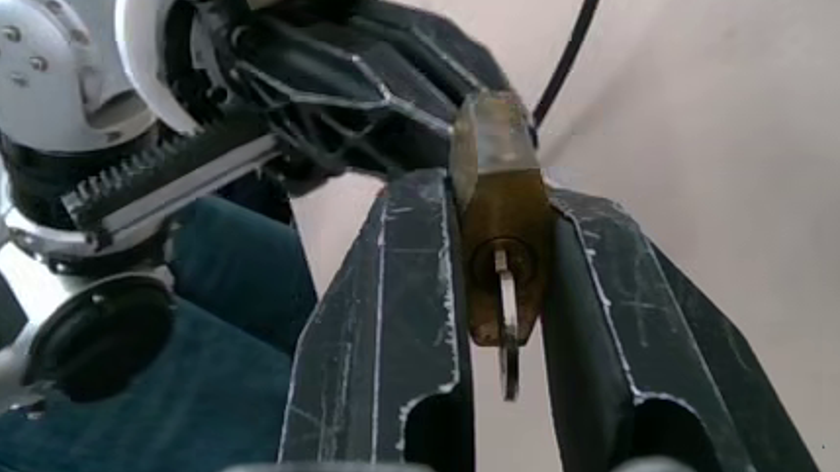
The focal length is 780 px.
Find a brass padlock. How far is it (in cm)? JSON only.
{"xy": [500, 239], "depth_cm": 8.9}
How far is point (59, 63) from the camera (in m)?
0.241
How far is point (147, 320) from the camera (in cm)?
32.6
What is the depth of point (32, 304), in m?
0.307
